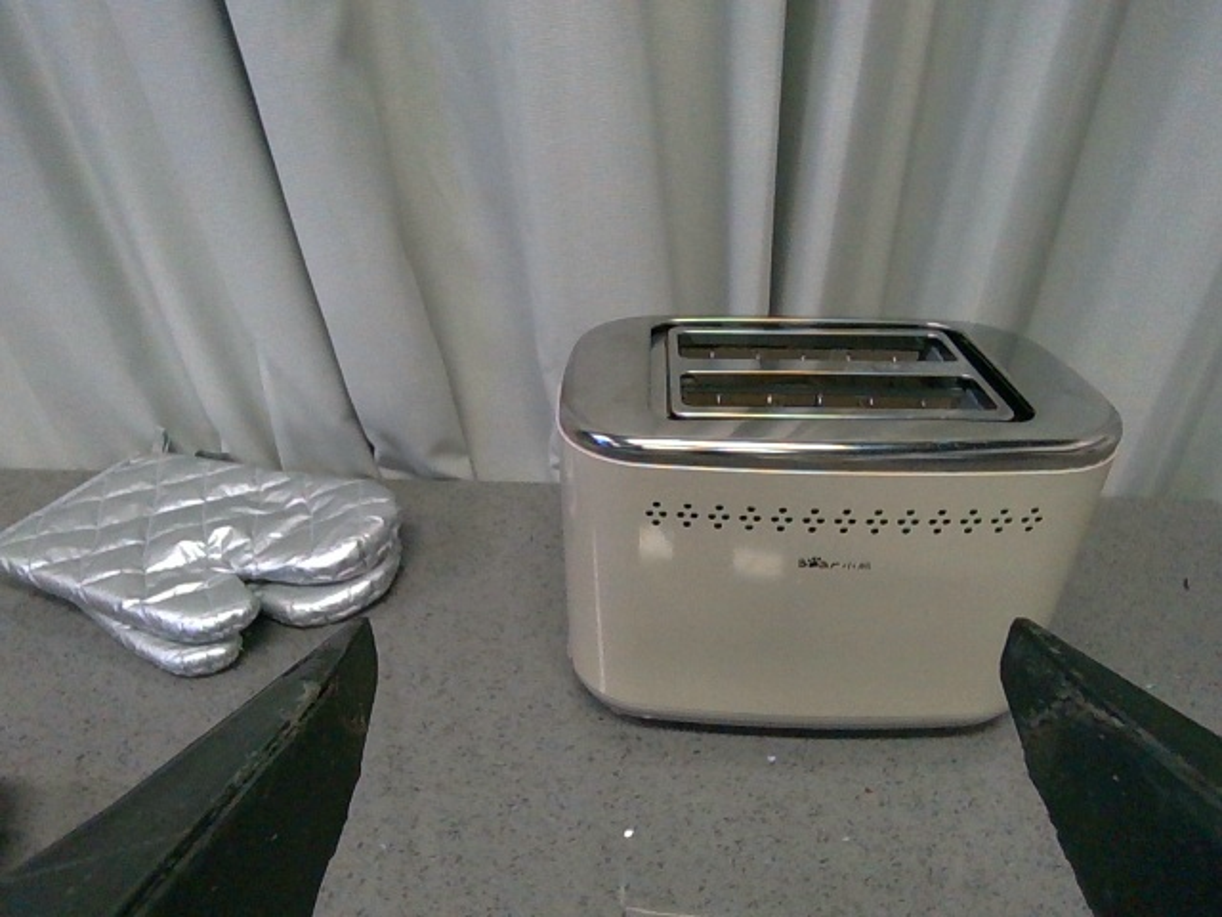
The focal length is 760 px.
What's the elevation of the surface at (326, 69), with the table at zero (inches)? 11.9
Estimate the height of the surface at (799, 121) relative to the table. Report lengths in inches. 10.6
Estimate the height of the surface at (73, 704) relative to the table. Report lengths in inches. 0.0
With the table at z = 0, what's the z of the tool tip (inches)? 10.2
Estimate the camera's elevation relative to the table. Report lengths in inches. 13.0
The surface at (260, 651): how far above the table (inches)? 0.0
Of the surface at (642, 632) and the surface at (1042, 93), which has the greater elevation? surface at (1042, 93)
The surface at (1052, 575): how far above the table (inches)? 4.4
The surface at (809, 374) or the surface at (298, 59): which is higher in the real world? surface at (298, 59)
